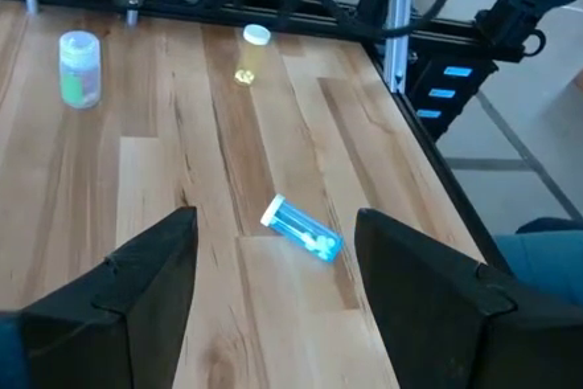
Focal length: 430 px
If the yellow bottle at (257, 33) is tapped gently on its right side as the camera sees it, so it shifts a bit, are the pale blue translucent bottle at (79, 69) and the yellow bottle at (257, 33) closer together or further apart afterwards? closer together
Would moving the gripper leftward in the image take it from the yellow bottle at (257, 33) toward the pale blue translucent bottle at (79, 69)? yes
